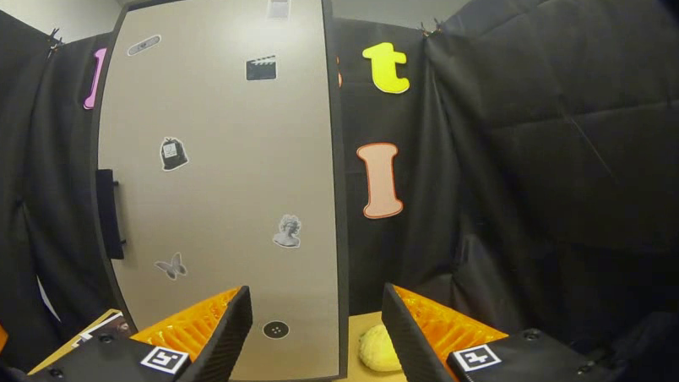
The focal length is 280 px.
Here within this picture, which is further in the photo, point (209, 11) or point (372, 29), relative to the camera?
point (372, 29)

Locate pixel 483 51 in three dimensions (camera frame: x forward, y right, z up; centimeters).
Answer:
(62.4, 44.5, 45.8)

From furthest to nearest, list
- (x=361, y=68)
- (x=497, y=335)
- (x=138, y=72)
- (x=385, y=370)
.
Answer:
(x=361, y=68), (x=385, y=370), (x=138, y=72), (x=497, y=335)

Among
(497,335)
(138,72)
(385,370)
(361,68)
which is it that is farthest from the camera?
(361,68)

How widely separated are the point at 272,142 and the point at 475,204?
2.436 ft

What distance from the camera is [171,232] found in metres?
0.31

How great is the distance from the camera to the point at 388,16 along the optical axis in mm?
1112

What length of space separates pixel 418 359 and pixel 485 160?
794 millimetres

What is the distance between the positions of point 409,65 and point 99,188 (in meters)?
1.25

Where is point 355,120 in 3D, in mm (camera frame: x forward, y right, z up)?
(1053, 70, 320)

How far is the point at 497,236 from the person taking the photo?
2.376 feet

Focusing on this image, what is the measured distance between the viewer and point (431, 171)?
1.07 m

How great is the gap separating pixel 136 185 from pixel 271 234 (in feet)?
0.68

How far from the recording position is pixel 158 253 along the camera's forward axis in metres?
0.31

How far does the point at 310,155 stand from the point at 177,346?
308mm

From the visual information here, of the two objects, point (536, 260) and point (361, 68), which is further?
point (361, 68)

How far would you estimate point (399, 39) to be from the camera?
1.10 metres

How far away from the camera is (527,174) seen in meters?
0.56

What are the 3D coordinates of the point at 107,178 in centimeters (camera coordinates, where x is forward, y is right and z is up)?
(25.9, -30.4, 1.3)

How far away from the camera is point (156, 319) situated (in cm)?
30.6

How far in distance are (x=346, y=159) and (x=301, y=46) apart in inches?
28.01

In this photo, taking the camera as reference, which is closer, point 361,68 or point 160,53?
point 160,53

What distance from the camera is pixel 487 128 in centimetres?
69.0
